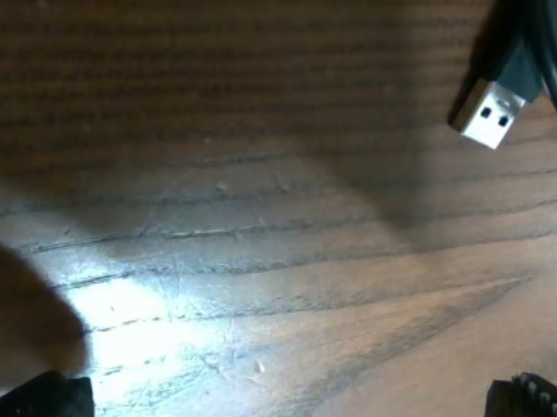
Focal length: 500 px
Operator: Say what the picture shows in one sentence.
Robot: The picture shows a close view of a wood-grained surface with a black USB cable's plug lying on it and dark gripper tips at the bottom corners.
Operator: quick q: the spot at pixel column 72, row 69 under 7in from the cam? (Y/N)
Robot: Y.
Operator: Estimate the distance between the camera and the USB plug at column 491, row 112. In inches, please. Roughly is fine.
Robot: 4in.
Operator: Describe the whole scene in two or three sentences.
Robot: A brown wooden surface with dark grain lines fills the view, with a bright patch of glare at the lower left. A USB plug with a metal end and a black cable lies at the upper right. Dark gripper tips show at the two bottom corners, and a dark rounded shape or shadow is at the left edge.
